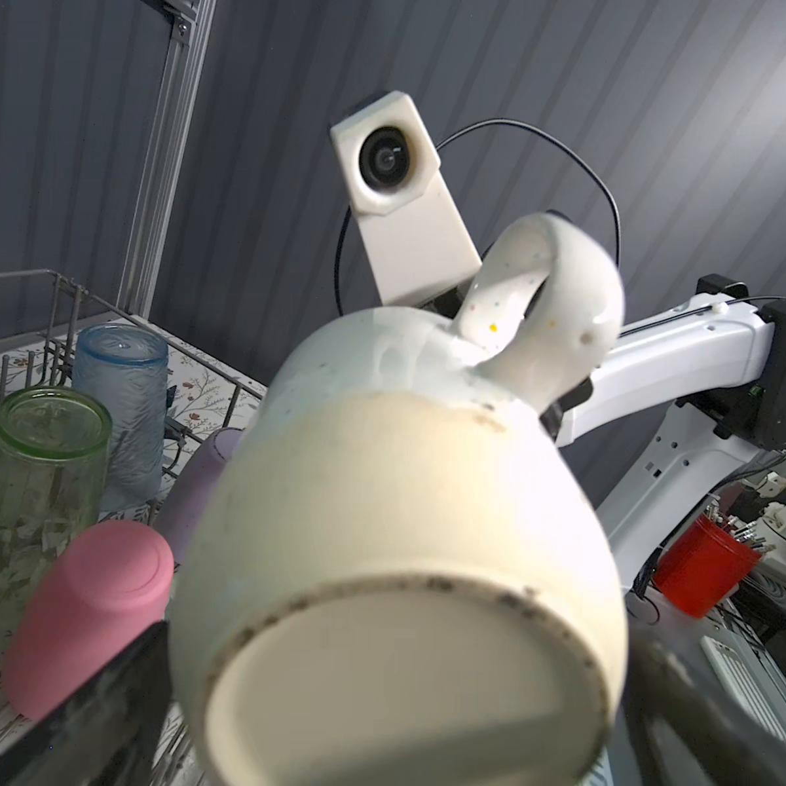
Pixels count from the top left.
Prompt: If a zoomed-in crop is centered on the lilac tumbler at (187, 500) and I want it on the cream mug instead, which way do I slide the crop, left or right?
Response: right

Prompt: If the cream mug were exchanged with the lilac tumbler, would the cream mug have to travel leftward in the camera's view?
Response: yes

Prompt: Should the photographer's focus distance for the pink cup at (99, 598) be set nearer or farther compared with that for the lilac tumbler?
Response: nearer

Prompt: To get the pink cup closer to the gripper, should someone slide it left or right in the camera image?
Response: right

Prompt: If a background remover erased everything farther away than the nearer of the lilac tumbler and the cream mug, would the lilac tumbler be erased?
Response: yes

